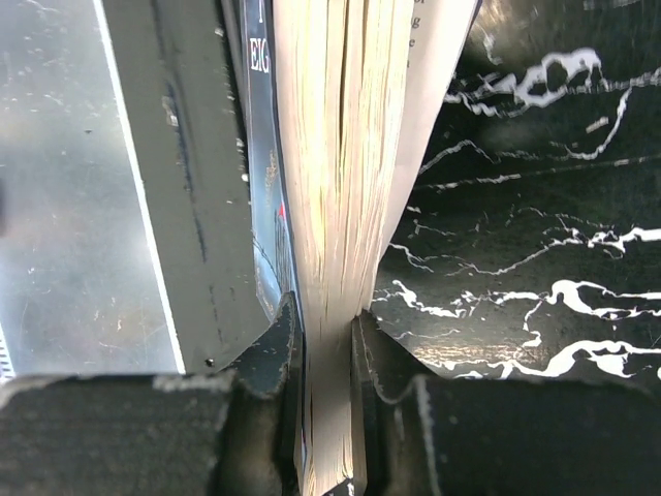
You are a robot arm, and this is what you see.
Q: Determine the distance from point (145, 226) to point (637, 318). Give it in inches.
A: 15.6 inches
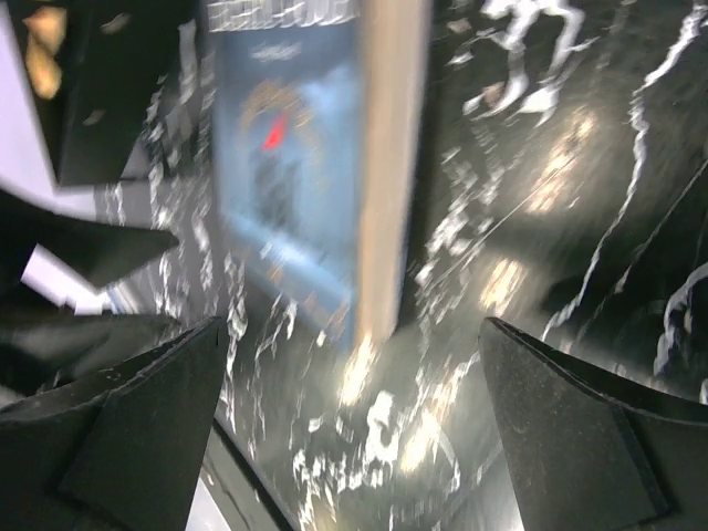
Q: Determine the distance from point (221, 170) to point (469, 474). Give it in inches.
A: 8.4 inches
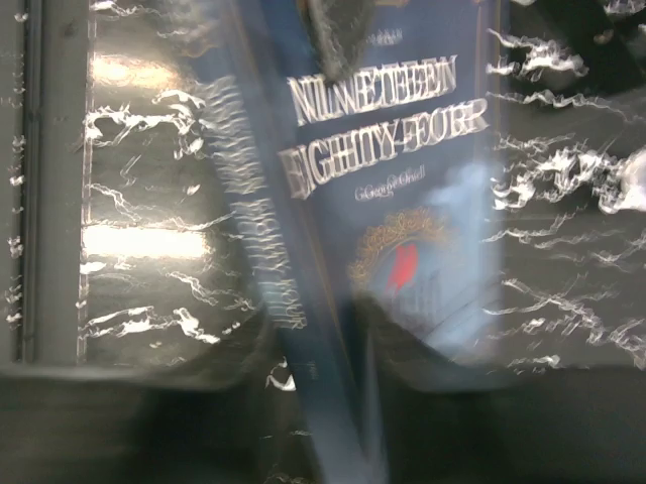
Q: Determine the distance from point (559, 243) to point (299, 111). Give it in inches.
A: 15.0 inches
